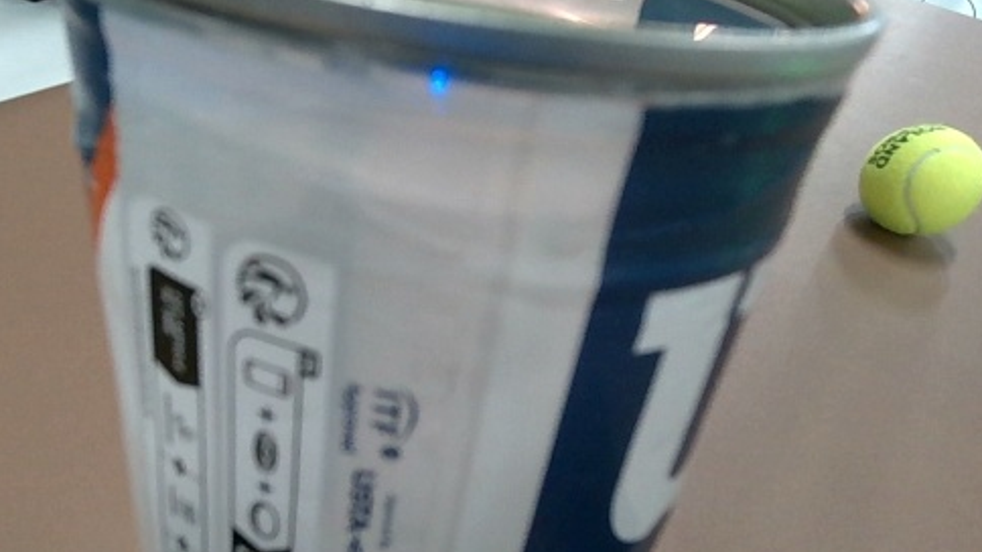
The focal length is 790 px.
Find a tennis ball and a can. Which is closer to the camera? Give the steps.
Tennis ball: pixel (926, 173), depth ≈ 47.2 cm
Can: pixel (449, 159), depth ≈ 6.2 cm
Compare the depths: 6.2 < 47.2
Closer: can
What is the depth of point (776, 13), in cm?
10.0
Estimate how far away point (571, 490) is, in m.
0.079
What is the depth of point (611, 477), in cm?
8.0
